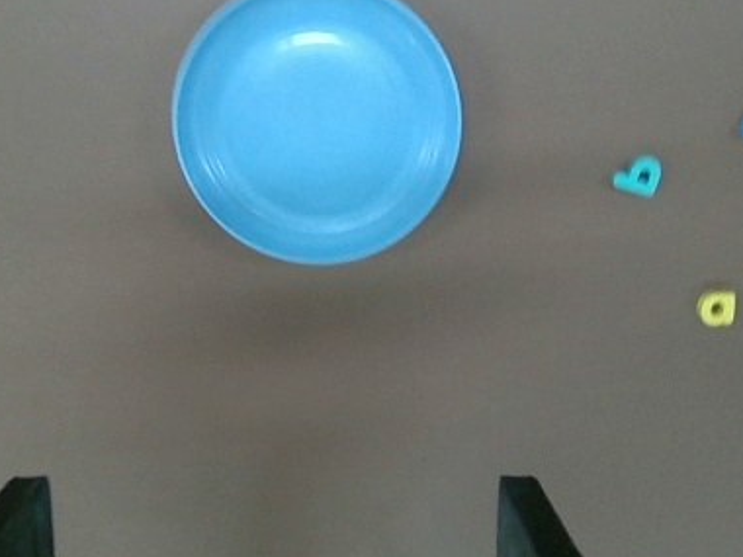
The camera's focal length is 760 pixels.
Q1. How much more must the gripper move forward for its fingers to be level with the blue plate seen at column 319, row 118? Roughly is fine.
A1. About 38 cm.

